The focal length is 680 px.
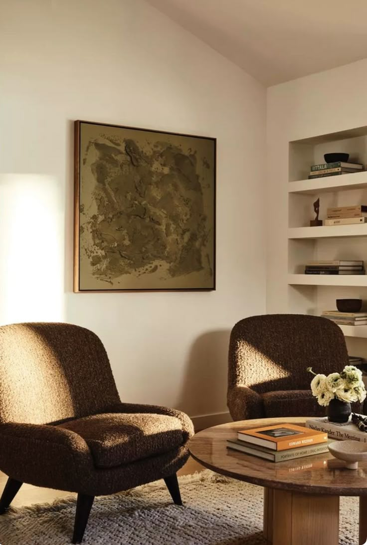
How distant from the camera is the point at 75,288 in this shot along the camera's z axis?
412 cm

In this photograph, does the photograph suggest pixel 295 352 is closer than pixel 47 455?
No

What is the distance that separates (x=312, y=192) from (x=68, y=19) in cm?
203

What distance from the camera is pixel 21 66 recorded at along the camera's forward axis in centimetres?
395

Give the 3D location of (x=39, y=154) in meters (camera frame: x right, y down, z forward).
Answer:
(-0.85, -0.70, 4.02)

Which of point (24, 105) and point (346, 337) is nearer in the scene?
point (24, 105)

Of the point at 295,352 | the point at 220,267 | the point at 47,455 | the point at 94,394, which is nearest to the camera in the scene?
the point at 47,455

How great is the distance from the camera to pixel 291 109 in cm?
484

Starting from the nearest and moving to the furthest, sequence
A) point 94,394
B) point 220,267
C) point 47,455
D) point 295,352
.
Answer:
point 47,455 < point 94,394 < point 295,352 < point 220,267

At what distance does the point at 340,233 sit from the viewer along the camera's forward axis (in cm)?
452

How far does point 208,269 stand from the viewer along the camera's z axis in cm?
470

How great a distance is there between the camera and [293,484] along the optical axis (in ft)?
7.28

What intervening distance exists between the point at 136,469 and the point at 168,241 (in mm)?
1941

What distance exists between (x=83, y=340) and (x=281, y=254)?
6.44 ft

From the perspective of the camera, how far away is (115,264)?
14.0 feet

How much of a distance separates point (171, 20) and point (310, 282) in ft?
6.61

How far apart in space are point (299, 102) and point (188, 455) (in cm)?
273

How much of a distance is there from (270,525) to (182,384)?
6.10ft

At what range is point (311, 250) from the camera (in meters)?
5.02

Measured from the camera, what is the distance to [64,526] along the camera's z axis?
9.86 feet

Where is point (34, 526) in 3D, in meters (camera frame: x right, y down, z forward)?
(-0.66, 1.12, 3.00)

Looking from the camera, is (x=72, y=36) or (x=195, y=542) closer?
(x=195, y=542)

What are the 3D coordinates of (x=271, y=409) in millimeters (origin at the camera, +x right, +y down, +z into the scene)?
(466, 726, 3590)
